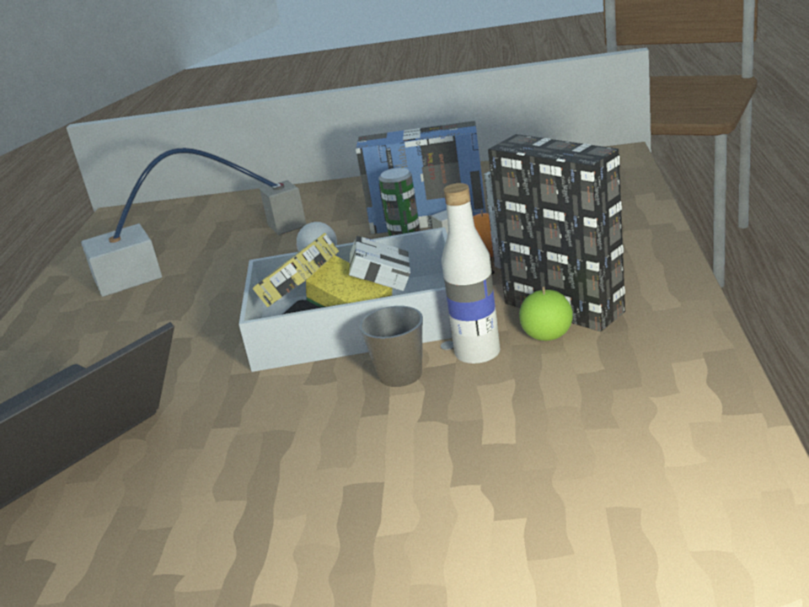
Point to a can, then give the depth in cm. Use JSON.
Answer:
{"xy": [399, 201], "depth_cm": 146.8}

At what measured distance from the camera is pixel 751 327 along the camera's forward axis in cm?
232.5

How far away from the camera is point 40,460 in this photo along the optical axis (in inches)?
41.88

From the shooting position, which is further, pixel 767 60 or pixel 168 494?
pixel 767 60

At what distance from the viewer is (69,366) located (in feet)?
4.367

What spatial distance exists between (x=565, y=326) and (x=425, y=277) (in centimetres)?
29.8

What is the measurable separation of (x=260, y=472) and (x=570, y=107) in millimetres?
1035

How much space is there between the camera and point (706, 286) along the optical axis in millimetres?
1287

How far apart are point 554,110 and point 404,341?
823mm

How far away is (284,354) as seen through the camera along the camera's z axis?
4.127 ft

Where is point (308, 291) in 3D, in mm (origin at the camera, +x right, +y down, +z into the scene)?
(-135, -17, 1319)

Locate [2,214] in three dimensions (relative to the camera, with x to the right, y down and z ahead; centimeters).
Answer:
(-169.7, -37.5, 392.5)

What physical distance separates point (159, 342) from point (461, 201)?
1.275 ft

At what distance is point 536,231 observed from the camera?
48.09 inches

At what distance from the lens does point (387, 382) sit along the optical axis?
3.874 ft

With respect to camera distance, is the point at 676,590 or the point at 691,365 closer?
the point at 676,590

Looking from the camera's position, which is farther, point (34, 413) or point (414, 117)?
point (414, 117)

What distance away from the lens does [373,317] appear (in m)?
1.195
